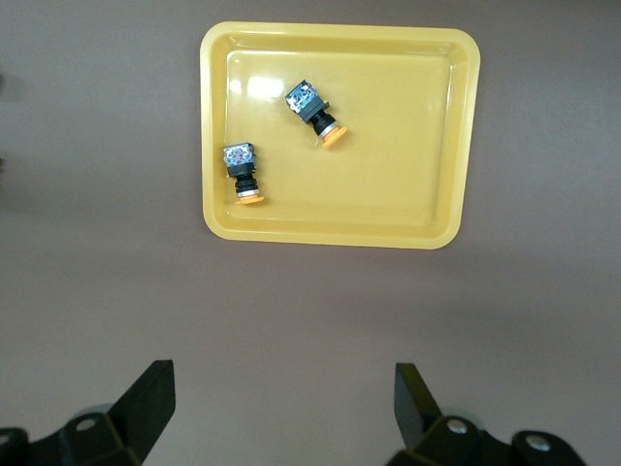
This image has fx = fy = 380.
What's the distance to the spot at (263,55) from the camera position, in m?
Looks like 0.474 metres.
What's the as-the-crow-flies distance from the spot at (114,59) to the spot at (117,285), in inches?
Best guess: 12.2 inches.
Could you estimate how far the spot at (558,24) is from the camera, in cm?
It's 45.2 centimetres away.
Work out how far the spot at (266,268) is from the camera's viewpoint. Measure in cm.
I'd say 53.3 centimetres.
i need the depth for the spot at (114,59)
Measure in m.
Its depth is about 0.481 metres.
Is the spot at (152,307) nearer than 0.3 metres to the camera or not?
Nope
